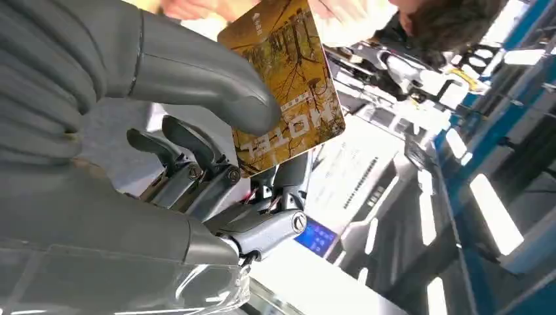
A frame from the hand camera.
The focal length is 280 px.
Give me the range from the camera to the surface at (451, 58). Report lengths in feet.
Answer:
Its depth is about 6.0 feet.
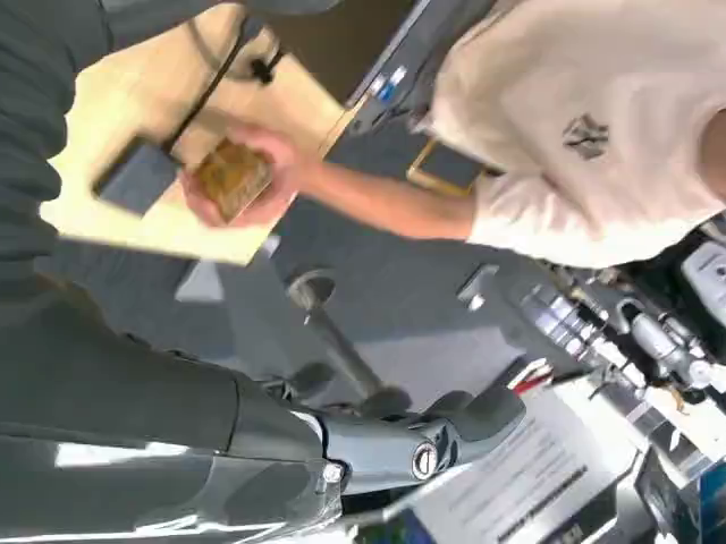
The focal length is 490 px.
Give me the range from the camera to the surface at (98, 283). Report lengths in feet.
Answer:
Its depth is about 4.9 feet.
